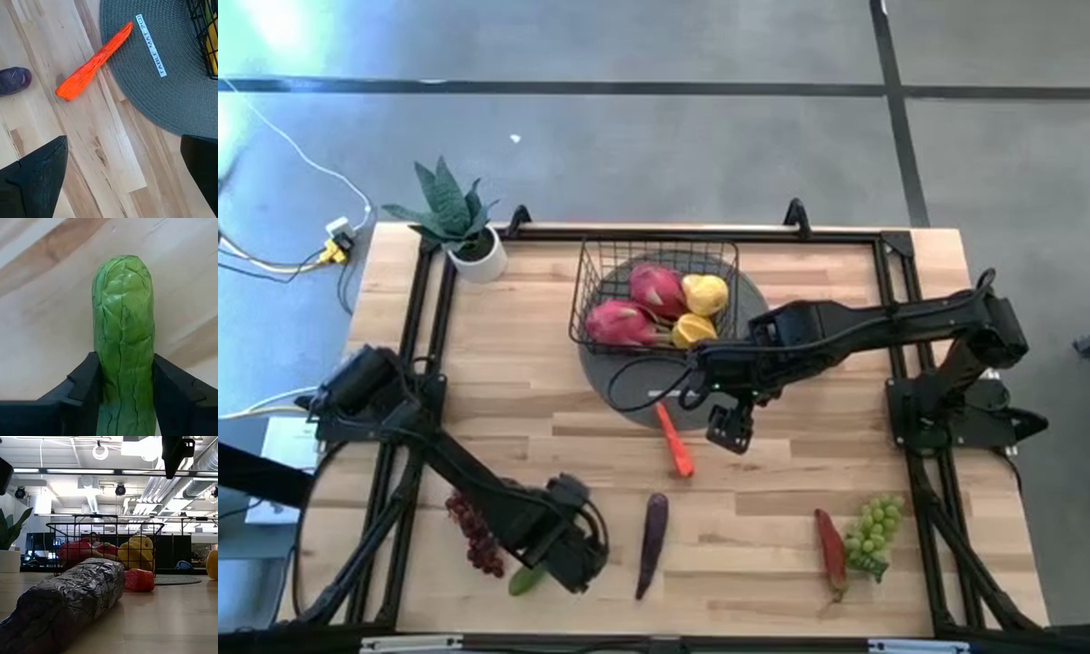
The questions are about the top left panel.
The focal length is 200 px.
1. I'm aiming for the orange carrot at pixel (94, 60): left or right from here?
left
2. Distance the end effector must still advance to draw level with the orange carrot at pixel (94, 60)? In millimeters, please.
189 millimeters
